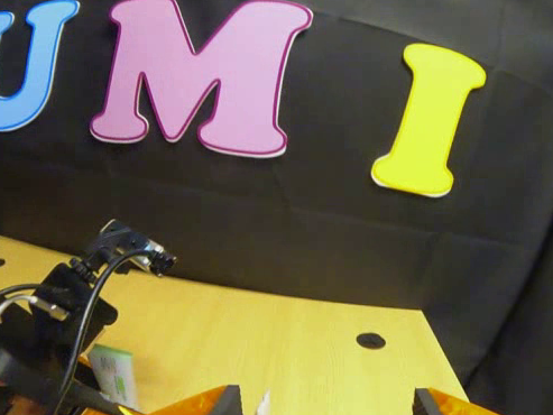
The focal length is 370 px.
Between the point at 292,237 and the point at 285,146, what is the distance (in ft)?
0.614

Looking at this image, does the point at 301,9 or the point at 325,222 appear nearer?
the point at 301,9

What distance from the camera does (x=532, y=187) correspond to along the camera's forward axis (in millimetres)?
594

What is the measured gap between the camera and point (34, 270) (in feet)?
2.139

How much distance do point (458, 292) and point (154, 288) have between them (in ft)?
2.102

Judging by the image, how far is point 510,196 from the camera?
60.1 centimetres

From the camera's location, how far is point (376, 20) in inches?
20.42

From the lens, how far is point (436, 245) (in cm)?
64.0

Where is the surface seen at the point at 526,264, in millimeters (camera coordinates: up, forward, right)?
(-136, 647, 552)

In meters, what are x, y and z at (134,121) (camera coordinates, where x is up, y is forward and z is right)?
(0.172, 0.581, -0.253)

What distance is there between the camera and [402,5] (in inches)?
19.97

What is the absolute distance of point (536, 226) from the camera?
2.028 ft

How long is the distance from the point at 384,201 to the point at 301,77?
283mm

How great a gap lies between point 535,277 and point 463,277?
0.654 feet

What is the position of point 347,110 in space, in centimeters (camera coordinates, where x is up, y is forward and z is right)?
(18.4, 56.8, 11.3)

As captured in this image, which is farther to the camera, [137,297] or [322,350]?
[137,297]

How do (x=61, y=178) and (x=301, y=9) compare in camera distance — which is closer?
(x=301, y=9)

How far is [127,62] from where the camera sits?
0.546 meters

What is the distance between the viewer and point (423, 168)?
0.592 meters

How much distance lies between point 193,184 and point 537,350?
84.3 cm

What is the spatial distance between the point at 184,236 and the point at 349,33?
50.4 centimetres
